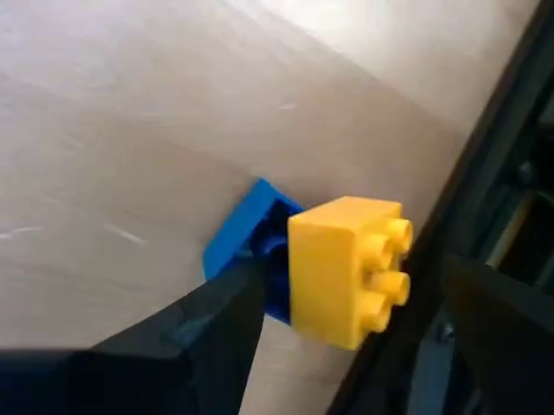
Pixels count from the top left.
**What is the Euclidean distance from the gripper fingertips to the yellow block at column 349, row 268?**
approx. 22mm

